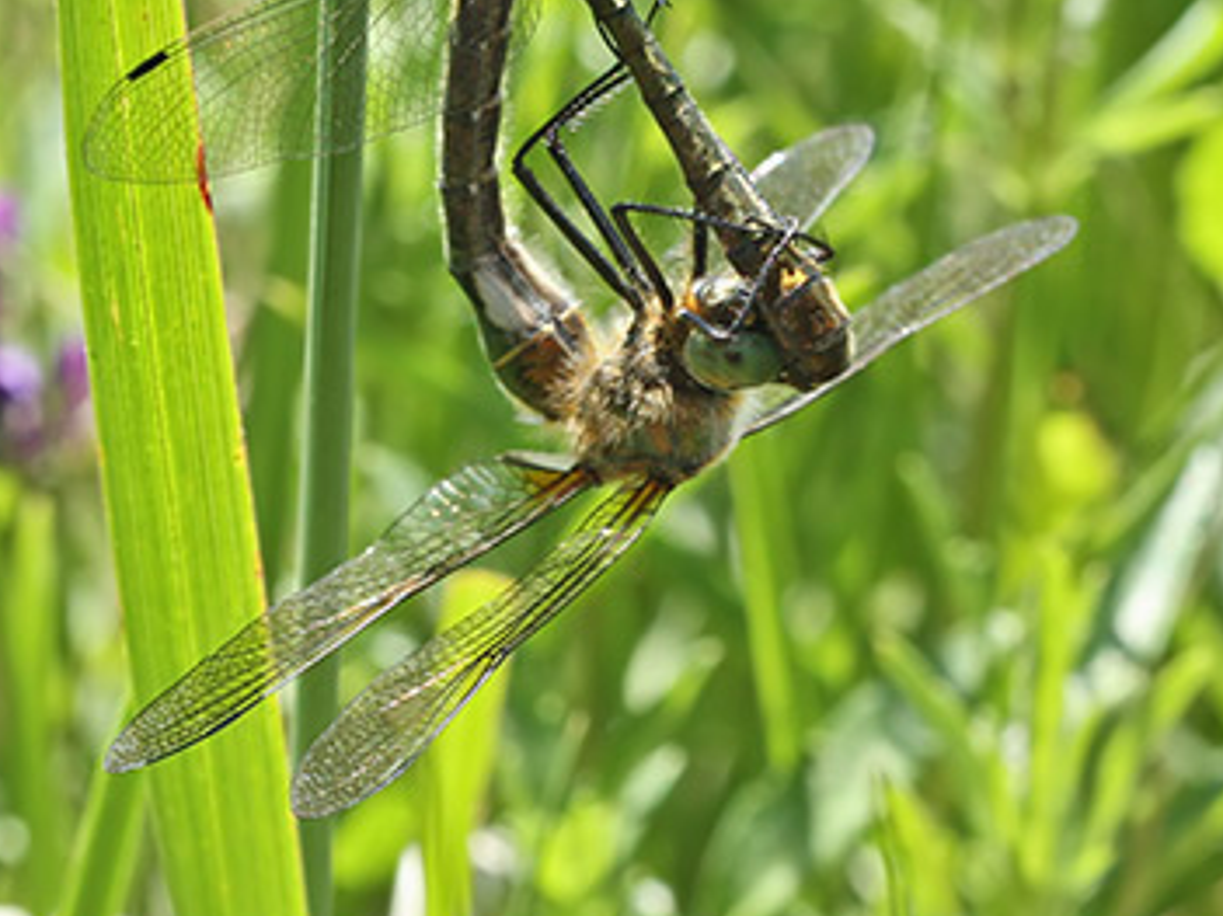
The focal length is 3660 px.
<question>i need the depth for the vertical stem at (339, 15)
Measure in centimetres. No need to be exact. Tell me briefly.</question>
<answer>About 21 cm from the camera.</answer>
<question>Need to know how long the dragonfly at (608, 461) is before moving on. Measure in centimetres. No need to be exact. Tell me briefly.</question>
<answer>About 6 cm.</answer>
